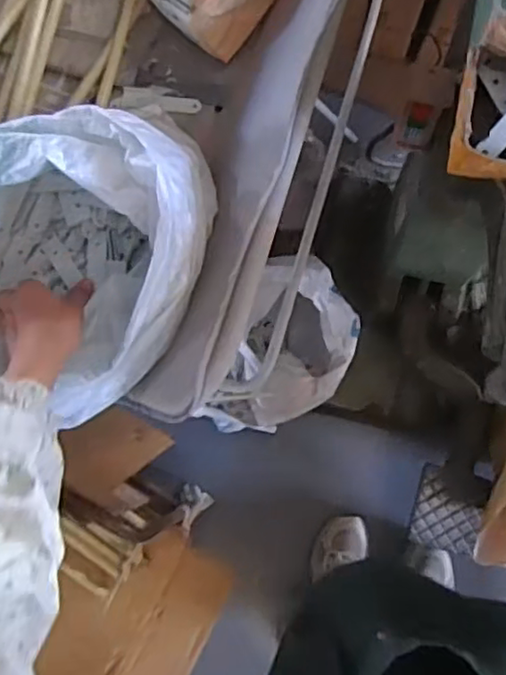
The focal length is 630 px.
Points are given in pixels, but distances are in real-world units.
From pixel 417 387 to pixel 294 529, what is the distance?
1.296ft

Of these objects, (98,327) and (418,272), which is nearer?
(98,327)

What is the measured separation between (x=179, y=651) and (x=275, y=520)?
0.285 metres

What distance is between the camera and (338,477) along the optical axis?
53.81 inches

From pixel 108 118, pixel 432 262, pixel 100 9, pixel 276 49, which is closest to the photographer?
pixel 108 118

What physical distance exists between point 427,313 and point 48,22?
30.78 inches

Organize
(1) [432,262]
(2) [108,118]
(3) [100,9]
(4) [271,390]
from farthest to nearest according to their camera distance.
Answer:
(4) [271,390]
(1) [432,262]
(3) [100,9]
(2) [108,118]

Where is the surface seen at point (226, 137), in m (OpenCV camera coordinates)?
(-0.031, -0.240, 0.734)

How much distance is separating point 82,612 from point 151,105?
89.6 centimetres

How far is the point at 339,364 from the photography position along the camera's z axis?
1.172m

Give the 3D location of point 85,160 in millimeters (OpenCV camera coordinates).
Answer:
(-146, -157, 553)

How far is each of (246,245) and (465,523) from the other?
0.902 m

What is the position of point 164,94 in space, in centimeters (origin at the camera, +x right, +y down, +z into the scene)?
(-10.7, -29.9, 75.2)

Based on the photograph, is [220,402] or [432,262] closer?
[432,262]

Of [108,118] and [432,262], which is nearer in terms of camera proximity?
[108,118]

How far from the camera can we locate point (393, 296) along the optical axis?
1.182 metres

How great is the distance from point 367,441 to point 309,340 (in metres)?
0.247

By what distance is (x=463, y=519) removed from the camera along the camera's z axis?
4.047ft

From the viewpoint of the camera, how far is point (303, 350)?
4.396 feet

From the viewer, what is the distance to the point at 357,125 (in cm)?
144.1

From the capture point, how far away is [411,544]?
1267 mm

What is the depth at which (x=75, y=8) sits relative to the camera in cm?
77.5

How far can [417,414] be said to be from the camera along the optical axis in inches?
49.68
